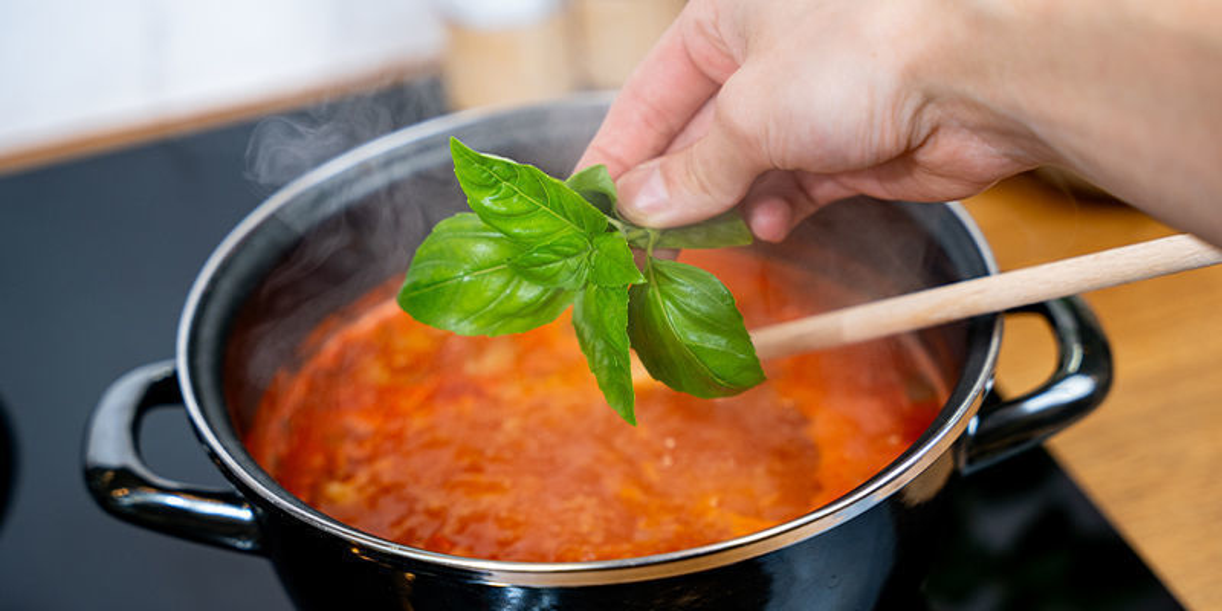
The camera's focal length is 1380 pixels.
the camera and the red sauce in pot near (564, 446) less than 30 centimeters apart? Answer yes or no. no
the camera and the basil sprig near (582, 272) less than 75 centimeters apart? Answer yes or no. yes
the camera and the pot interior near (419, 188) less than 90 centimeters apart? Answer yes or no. yes
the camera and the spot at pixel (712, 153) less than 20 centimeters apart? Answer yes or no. no
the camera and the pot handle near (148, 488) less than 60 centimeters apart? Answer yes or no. yes
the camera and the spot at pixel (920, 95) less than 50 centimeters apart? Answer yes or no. yes
